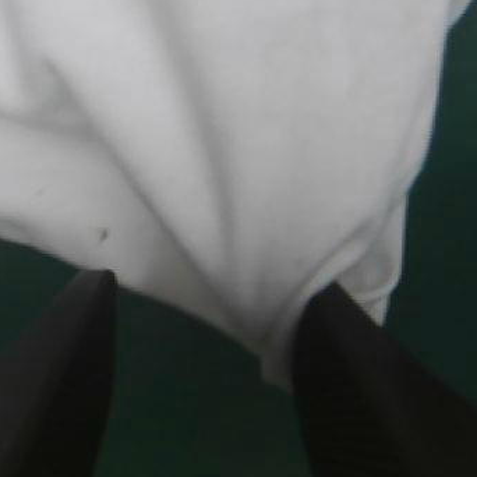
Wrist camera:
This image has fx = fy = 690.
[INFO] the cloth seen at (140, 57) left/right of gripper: left
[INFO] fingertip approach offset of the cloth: 29mm
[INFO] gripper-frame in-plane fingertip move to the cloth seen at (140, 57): 12mm left, 41mm up
